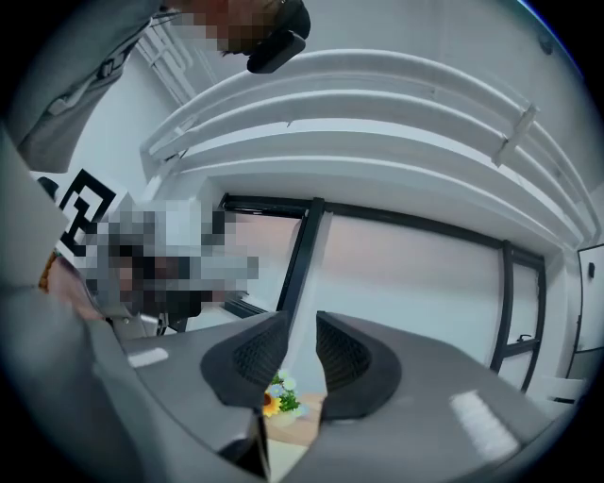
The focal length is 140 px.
Operator: Can you tell how far pixel column 402, row 181 is from the camera? No need to be exact.
Robot: 60 centimetres.
Operator: What's the camera's distance to pixel column 325, row 204? No need to be exact.
Robot: 97 centimetres.
Operator: So is pixel column 270, row 306 further from the camera than 200 centimetres, would you say?
Robot: No.
